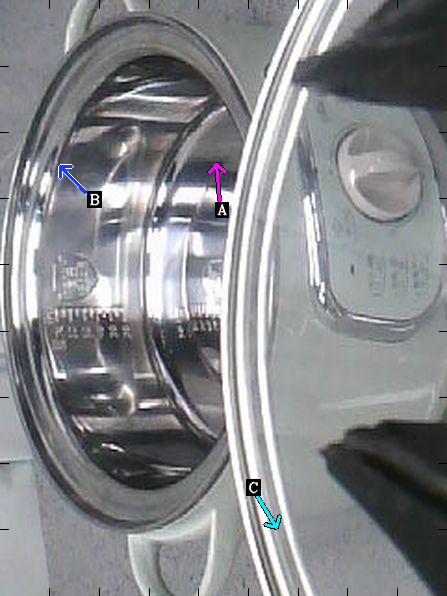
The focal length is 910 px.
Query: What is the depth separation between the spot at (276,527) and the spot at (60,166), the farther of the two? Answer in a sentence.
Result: It's 30.2 cm farther away.
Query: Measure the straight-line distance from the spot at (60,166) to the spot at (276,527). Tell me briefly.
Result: Approximately 34.0 cm.
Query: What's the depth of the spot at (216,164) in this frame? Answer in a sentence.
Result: That's 50.6 cm.
